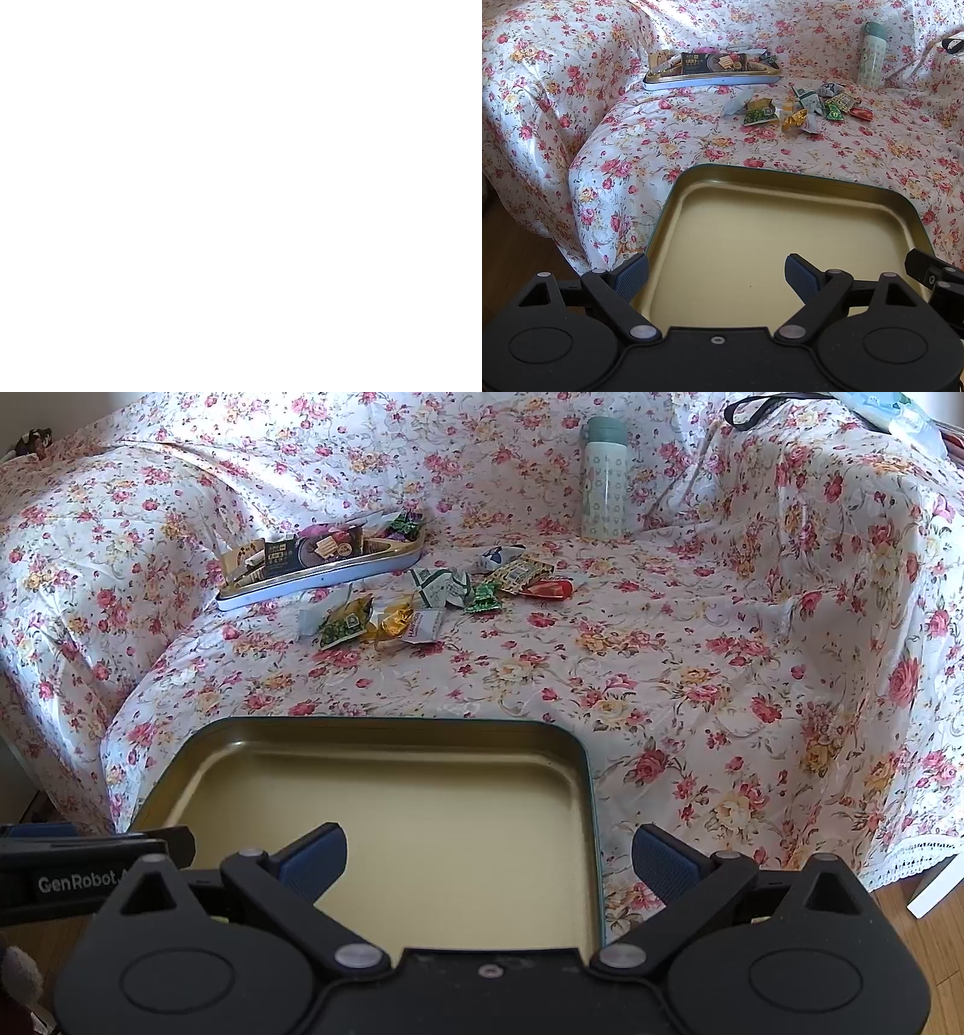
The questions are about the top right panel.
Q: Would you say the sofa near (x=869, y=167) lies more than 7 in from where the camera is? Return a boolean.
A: true
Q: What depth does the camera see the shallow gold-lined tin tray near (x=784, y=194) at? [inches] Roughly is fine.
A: 12 in
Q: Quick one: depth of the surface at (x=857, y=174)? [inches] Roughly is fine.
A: 12 in
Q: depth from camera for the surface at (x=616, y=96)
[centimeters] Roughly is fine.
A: 53 cm
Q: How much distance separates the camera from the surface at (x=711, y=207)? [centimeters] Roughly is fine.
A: 29 cm
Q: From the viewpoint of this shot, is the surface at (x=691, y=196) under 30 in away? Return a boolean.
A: true
